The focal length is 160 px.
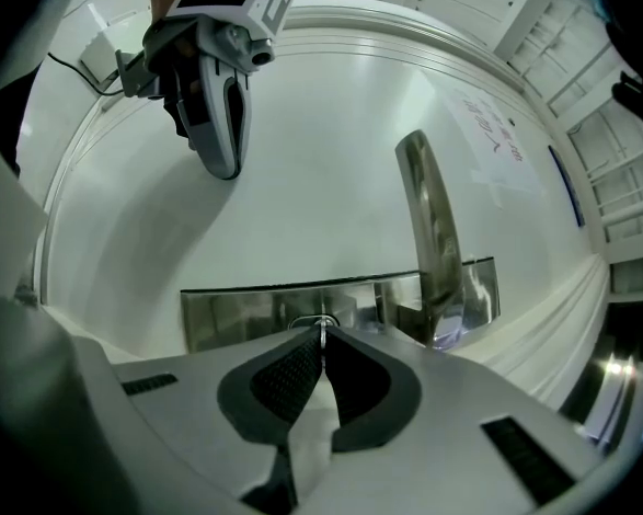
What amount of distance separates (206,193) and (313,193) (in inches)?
4.58

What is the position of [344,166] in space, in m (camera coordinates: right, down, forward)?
(0.023, -0.092, 0.152)

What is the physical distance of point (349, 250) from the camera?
0.142 m

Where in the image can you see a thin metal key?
(323, 324)

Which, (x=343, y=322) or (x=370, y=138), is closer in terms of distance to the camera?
(x=343, y=322)

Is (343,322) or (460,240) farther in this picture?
(460,240)

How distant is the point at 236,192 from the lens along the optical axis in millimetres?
149

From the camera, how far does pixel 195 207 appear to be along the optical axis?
0.484 ft

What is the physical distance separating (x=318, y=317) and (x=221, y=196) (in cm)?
14.8

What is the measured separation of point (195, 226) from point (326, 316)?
0.155m

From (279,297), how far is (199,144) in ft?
0.447

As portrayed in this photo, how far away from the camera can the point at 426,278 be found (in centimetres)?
7.9

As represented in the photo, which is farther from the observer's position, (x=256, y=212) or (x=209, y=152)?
(x=256, y=212)

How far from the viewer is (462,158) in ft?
0.506

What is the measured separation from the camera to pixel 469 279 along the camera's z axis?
0.133m

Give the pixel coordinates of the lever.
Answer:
[432, 225]

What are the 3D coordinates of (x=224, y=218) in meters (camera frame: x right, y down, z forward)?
(-0.095, -0.037, 0.146)

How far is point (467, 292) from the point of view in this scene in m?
0.131

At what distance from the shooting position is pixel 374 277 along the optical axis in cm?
13.8

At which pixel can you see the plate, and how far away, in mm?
[245,313], 126 mm
